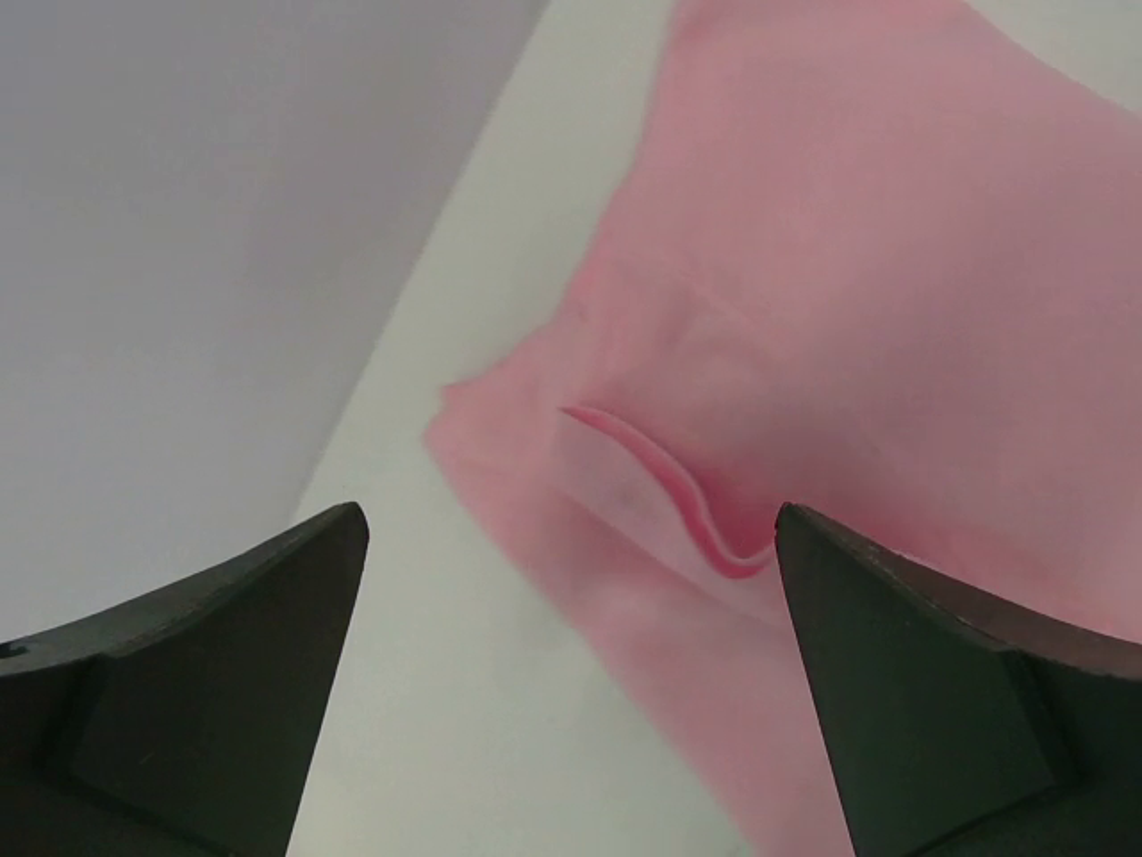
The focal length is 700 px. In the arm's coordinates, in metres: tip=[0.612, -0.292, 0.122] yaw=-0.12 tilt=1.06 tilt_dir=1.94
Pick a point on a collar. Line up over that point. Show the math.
Collar: pixel (687, 500)
Going straight down, the gripper lands at: (754, 492)
Error right in the image ≈ -0.023 m
Error up in the image ≈ -0.005 m
Image right, in the arm's axes = (cos(yaw), sin(yaw)) = (cos(-0.12), sin(-0.12)) = (0.993, -0.120)
Image up, in the arm's axes = (-sin(yaw), cos(yaw)) = (0.120, 0.993)
Move = error right × image right + error up × image up = -0.023 × (0.993, -0.120) + (-0.005) × (0.120, 0.993) = (-0.023, -0.002) m
Goal = tip + move = (0.612, -0.292) + (-0.023, -0.002) = (0.589, -0.294) m
Distance to move = √((-0.023)² + (-0.002)²) = 0.023 m
Already lined up (within 0.02 m)? 0.023 ≥ 0.02, so no
